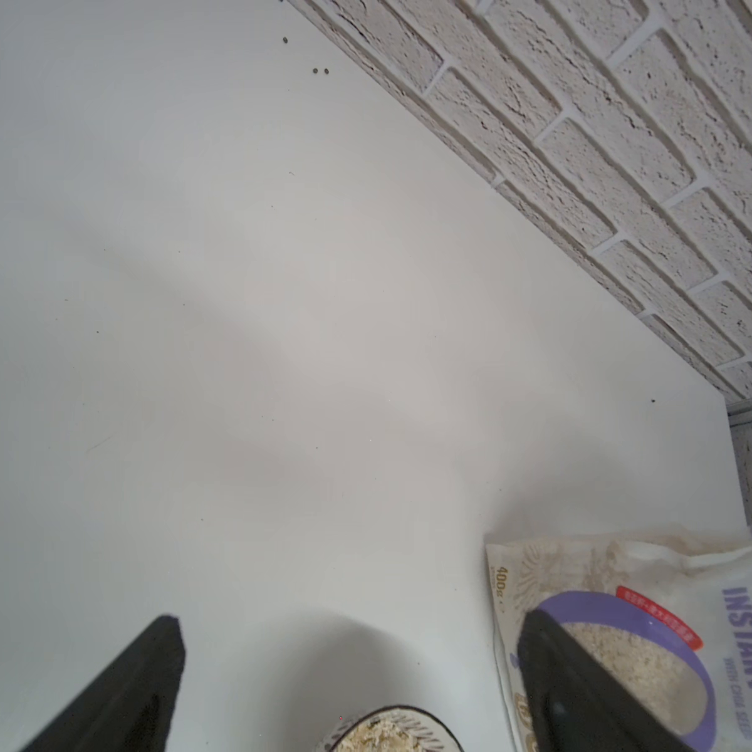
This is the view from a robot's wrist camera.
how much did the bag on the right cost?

Can't tell from the photo.

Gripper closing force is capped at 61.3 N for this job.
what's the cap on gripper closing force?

The closing force is capped at 61.3 N.

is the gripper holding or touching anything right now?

It doesn't look like it's holding anything; the fingers are open with a gap between them.

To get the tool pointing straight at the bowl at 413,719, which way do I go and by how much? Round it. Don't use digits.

right three centimetres; down sixteen centimetres

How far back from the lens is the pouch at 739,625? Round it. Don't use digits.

twenty-two centimetres

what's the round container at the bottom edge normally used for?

It's normally used for holding food or drink.

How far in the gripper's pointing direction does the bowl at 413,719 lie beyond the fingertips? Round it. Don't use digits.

six centimetres

